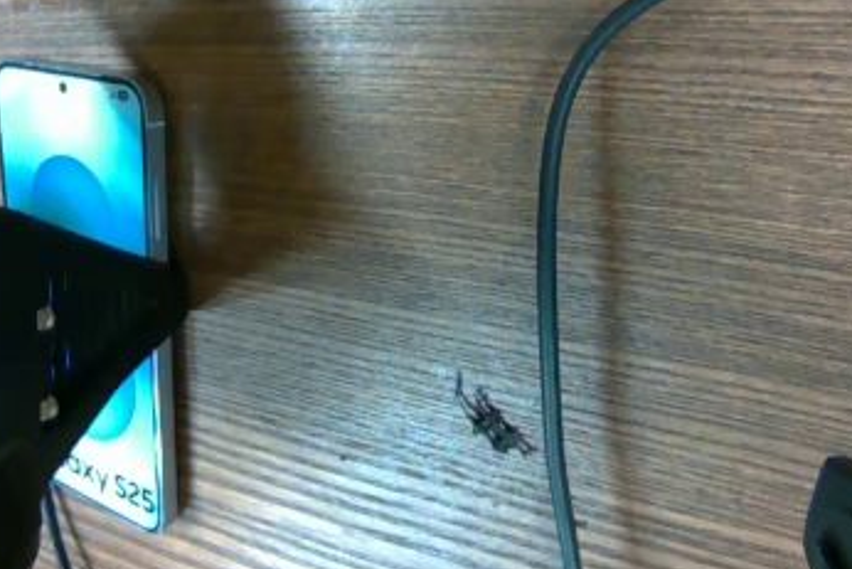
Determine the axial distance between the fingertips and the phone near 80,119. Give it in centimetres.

14.2 centimetres

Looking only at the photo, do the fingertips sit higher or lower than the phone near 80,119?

Lower

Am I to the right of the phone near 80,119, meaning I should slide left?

Yep

